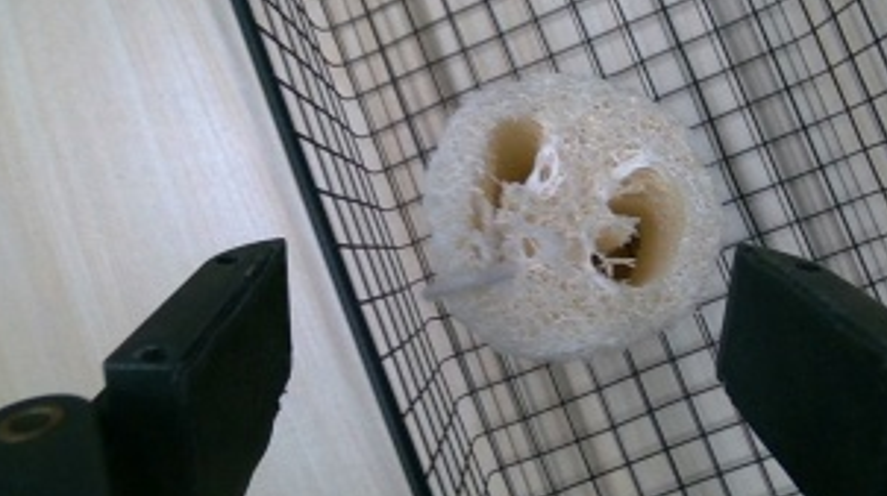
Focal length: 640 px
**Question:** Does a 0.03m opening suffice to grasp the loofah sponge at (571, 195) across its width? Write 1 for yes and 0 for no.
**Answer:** 0

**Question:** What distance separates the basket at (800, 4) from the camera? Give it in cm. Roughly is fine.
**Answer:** Around 20cm.

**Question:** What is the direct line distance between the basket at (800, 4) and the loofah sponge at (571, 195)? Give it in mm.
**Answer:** Close to 124mm.

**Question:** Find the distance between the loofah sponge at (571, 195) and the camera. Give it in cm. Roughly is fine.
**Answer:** 13cm, roughly.

